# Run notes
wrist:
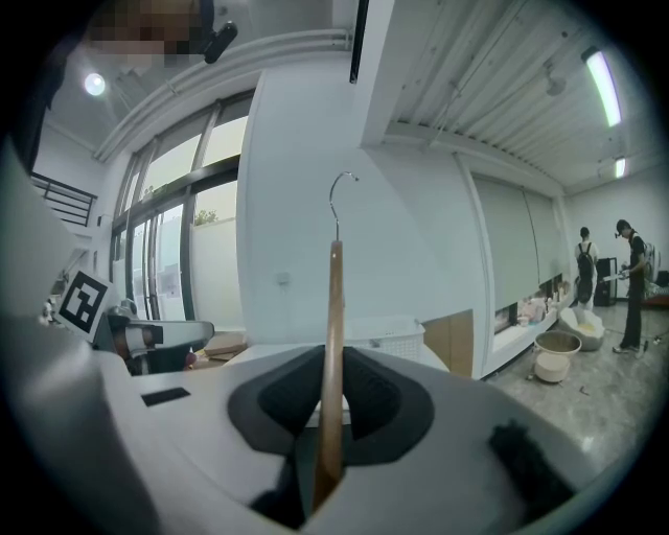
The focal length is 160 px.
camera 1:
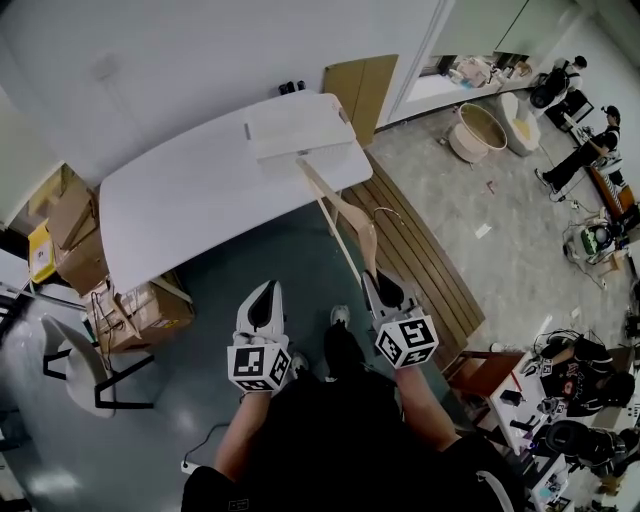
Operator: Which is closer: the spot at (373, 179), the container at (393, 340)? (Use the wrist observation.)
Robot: Looking at the spot at (373, 179) and the container at (393, 340), the camera sits closer to the container at (393, 340).
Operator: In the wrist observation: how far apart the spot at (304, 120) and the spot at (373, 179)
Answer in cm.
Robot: Taking depth into account, the spot at (304, 120) and the spot at (373, 179) are 106 cm apart.
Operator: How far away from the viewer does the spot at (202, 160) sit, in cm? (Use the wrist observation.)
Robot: The image puts the spot at (202, 160) at a depth of 166 cm.
